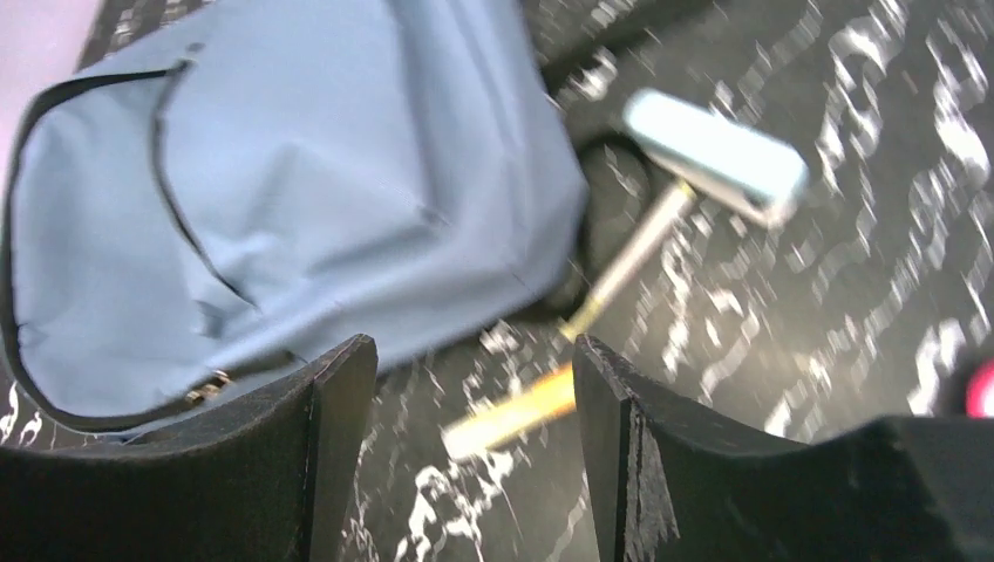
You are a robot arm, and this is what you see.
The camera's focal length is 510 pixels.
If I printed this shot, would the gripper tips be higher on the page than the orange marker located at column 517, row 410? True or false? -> True.
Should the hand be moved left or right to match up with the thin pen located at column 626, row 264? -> I'd say right.
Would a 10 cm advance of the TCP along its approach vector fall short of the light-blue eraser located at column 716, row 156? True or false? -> true
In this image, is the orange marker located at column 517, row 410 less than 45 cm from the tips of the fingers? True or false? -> true
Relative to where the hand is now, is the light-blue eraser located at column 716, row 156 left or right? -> right
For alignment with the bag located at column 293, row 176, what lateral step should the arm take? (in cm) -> That's 9.8 cm left.
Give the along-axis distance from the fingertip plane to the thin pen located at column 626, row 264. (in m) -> 0.137 m from the fingertips.
